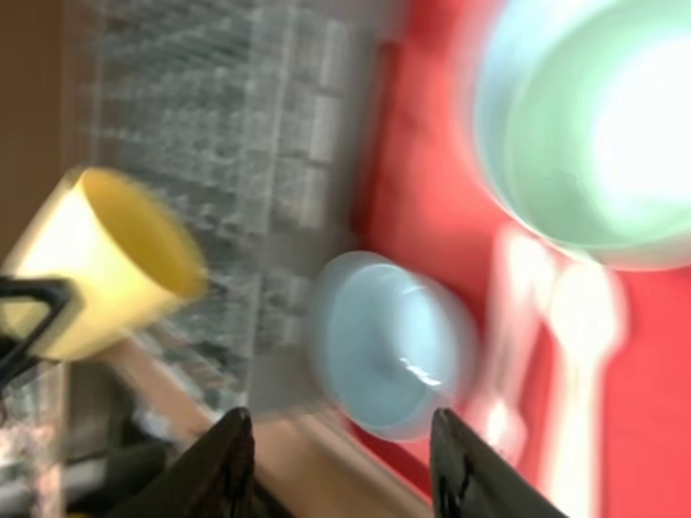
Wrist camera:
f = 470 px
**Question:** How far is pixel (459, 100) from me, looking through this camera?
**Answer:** It's about 311 mm away.

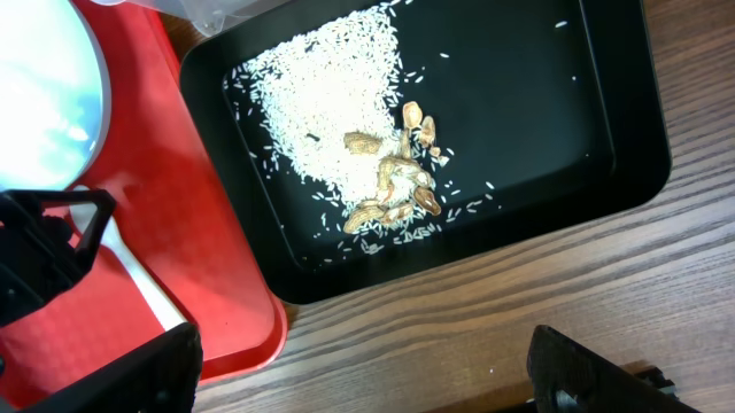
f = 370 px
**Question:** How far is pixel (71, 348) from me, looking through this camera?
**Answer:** It's about 341 mm away.

